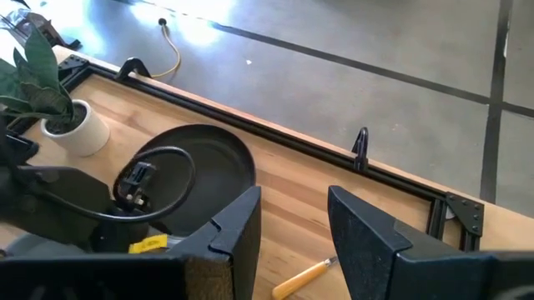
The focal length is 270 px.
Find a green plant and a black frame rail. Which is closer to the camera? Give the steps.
Green plant: pixel (34, 95), depth ≈ 43.7 cm
Black frame rail: pixel (77, 67), depth ≈ 69.1 cm
Comparison: 43.7 < 69.1
Closer to the camera: green plant
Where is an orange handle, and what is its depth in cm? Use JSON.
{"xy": [304, 277], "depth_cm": 43.3}
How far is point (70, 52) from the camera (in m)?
0.748
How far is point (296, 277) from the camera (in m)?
0.434
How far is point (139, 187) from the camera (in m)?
0.354
